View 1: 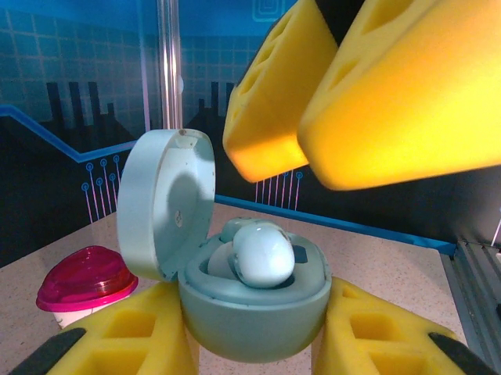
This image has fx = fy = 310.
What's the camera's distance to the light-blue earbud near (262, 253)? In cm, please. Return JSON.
{"estimate_cm": 6}
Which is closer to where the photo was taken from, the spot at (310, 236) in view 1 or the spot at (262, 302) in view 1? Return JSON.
{"estimate": "spot at (262, 302) in view 1"}
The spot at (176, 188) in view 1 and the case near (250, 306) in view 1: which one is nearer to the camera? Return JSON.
{"estimate": "case near (250, 306) in view 1"}
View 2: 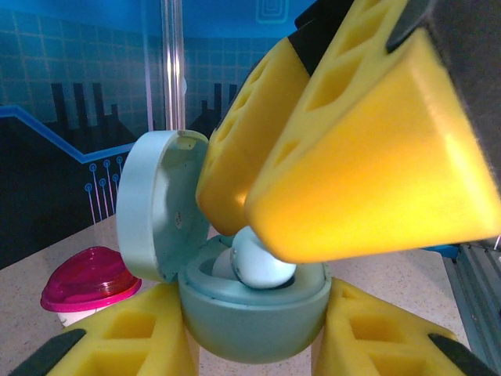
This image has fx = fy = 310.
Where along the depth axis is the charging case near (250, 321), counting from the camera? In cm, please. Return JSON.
{"estimate_cm": 6}
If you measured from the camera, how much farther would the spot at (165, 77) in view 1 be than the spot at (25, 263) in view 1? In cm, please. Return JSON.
{"estimate_cm": 26}
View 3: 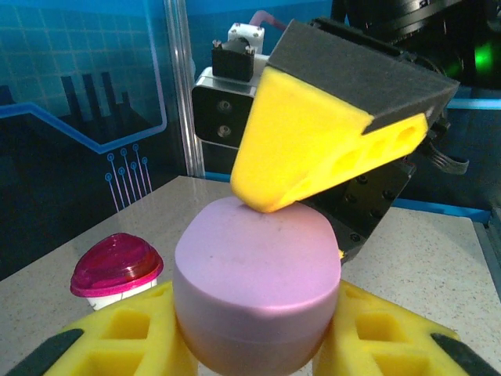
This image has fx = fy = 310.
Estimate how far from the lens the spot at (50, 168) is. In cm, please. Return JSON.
{"estimate_cm": 54}
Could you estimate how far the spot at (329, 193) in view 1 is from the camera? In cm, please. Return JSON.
{"estimate_cm": 74}
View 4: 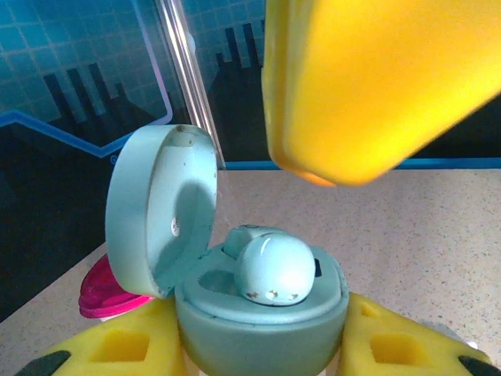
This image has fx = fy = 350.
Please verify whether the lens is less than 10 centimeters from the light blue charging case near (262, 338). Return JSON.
{"estimate": true}
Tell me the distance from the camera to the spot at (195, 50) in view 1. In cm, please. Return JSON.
{"estimate_cm": 76}
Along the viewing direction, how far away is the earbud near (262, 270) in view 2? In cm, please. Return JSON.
{"estimate_cm": 6}
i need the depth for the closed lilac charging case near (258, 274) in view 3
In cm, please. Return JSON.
{"estimate_cm": 6}
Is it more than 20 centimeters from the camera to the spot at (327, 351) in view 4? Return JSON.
{"estimate": false}
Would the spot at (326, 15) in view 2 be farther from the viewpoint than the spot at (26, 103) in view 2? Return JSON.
{"estimate": false}
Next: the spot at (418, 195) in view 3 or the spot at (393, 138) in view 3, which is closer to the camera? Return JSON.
{"estimate": "spot at (393, 138) in view 3"}
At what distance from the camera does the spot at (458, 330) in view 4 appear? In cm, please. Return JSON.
{"estimate_cm": 32}
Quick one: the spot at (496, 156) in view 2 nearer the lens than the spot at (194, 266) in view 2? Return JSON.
{"estimate": true}
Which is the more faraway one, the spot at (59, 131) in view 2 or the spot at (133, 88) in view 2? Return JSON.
{"estimate": "spot at (133, 88) in view 2"}
